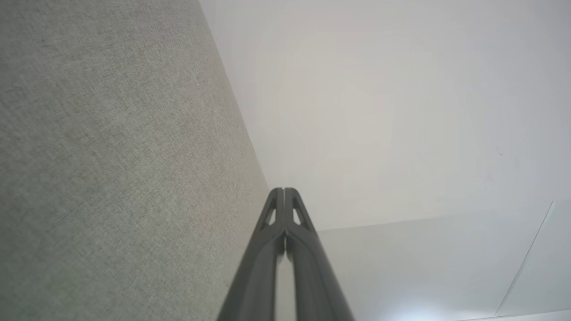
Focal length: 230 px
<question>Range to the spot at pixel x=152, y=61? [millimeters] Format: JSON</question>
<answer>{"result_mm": 202}</answer>
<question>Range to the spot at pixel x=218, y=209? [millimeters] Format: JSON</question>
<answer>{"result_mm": 268}</answer>
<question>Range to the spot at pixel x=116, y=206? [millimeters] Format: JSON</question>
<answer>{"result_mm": 150}</answer>
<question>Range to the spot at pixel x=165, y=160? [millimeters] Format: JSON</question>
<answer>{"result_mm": 197}</answer>
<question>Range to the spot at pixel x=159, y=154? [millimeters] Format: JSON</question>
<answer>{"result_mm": 193}</answer>
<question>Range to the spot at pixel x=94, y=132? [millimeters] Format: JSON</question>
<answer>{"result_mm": 142}</answer>
